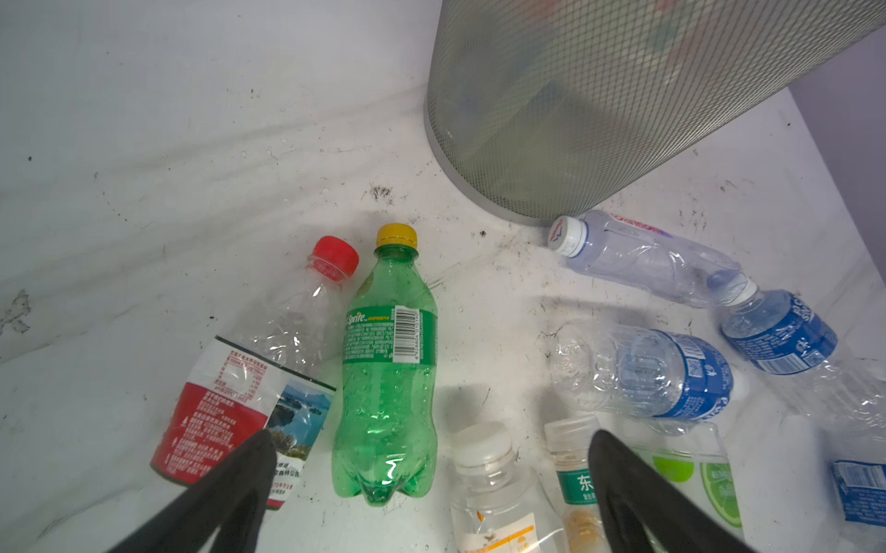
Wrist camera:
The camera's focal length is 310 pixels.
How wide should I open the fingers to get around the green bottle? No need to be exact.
2 inches
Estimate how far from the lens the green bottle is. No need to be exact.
7 inches
